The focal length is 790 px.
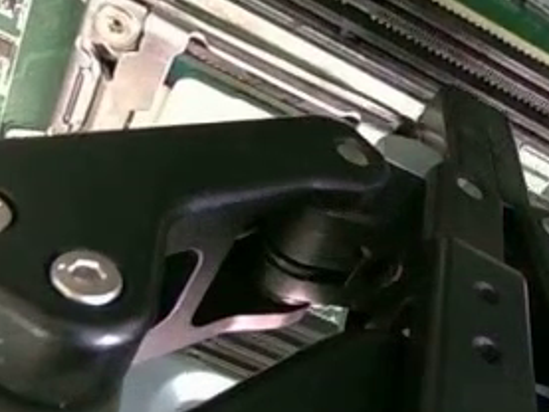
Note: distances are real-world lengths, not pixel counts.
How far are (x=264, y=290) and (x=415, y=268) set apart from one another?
2.3 centimetres

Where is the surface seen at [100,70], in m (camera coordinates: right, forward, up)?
(-0.037, 0.178, 0.030)

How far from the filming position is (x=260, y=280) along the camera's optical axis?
4.32 inches

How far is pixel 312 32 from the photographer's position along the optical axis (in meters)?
0.165

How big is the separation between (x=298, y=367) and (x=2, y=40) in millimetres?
134

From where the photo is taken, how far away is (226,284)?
4.28 inches

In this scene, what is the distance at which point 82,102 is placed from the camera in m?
0.185

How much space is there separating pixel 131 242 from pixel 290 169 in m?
0.028

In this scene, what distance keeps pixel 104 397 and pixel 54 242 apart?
0.60 inches

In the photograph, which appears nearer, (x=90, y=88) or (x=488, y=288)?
(x=488, y=288)

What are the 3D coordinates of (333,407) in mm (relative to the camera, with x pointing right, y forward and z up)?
(6, 76, -19)

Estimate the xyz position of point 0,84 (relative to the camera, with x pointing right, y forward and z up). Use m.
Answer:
(-0.063, 0.195, 0.029)

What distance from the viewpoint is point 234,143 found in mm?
103

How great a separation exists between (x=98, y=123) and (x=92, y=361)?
0.120m

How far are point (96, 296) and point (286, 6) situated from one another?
9.6cm

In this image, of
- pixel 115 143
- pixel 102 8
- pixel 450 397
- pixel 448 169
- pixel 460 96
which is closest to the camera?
pixel 450 397

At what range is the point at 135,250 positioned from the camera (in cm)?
8.1

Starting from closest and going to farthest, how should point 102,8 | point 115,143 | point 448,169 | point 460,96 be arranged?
point 115,143 → point 448,169 → point 460,96 → point 102,8

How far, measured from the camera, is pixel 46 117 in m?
0.198

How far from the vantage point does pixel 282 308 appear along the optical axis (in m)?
0.109

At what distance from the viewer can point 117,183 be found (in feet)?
0.290

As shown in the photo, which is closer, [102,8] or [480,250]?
[480,250]

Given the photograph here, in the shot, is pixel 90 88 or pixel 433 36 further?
pixel 90 88
